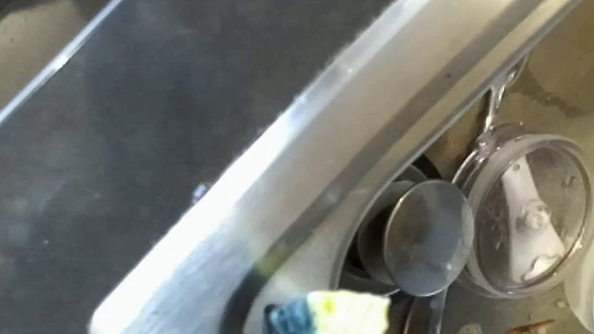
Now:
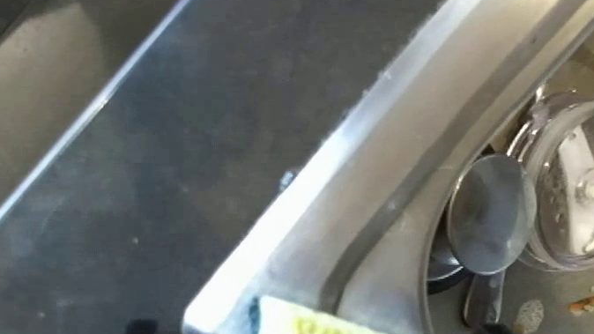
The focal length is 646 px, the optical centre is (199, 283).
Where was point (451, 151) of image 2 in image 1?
[363, 176]
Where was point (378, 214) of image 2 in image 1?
[287, 233]
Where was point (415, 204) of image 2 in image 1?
[326, 224]
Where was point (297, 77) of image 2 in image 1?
[214, 93]
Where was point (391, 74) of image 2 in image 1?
[306, 98]
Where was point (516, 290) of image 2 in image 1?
[456, 313]
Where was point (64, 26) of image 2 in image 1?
[54, 19]
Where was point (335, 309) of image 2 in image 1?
[240, 324]
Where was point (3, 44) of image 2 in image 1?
out of view
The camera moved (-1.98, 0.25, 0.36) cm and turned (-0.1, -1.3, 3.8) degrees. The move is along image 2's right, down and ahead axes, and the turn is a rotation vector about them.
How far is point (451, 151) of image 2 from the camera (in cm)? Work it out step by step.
In image 1: (363, 176)
Lens distortion: small
Corrected for the turn = (363, 176) rotated by (0.1, 1.3, -3.8) degrees = (371, 163)
Shift in x = 371 - 451 = -80 px
Pixels from centre = 371 - 199 = 172 px
Depth = (focal length * move right - pixels from centre * move ahead) / shift = (646 * (-1.98) - 172 * 0.36) / (-80) = (-1279.08 - 61.92) / (-80) = -1341 / (-80) = 16.8 cm
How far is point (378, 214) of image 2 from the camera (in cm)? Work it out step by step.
In image 1: (287, 233)
Lens distortion: small
Corrected for the turn = (287, 233) rotated by (0.1, 1.3, -3.8) degrees = (298, 225)
Shift in x = 298 - 378 = -80 px
Pixels from centre = 298 - 199 = 99 px
Depth = (focal length * move right - pixels from centre * move ahead) / shift = (646 * (-1.98) - 99 * 0.36) / (-80) = (-1279.08 - 35.64) / (-80) = -1314.72 / (-80) = 16.4 cm
